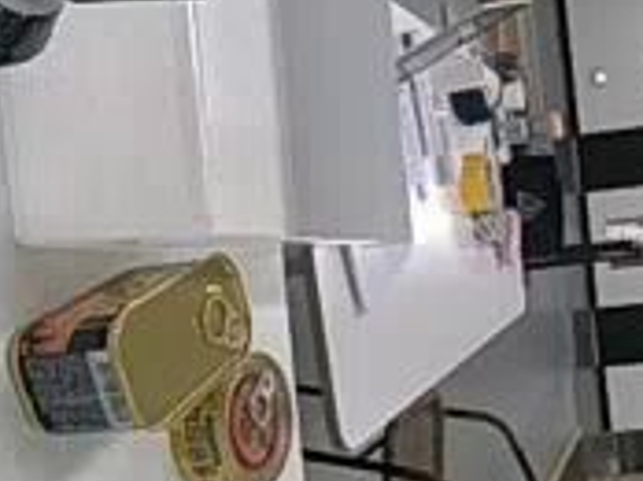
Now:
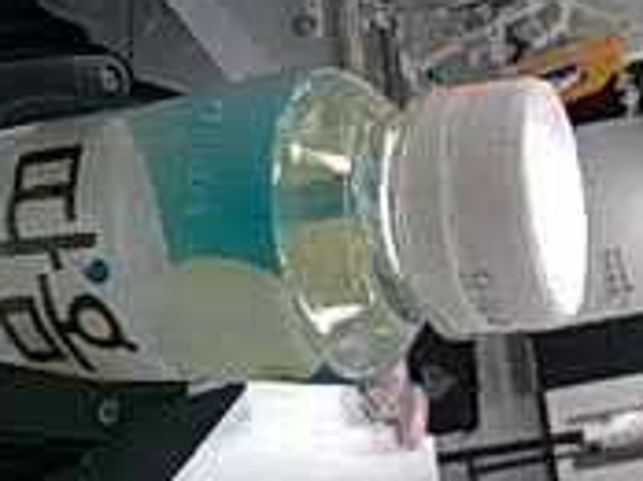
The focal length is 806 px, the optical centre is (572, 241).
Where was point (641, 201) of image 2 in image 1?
out of view
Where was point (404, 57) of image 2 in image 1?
out of view
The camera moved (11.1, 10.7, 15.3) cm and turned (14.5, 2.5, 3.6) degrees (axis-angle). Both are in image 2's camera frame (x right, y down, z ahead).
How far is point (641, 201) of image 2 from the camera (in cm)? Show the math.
Same point in image 1: out of view, so can't triangulate
Depth by eye ≈ 846.4 cm
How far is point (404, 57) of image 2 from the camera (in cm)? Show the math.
Same point in image 1: out of view, so can't triangulate
Depth by eye ≈ 541.2 cm
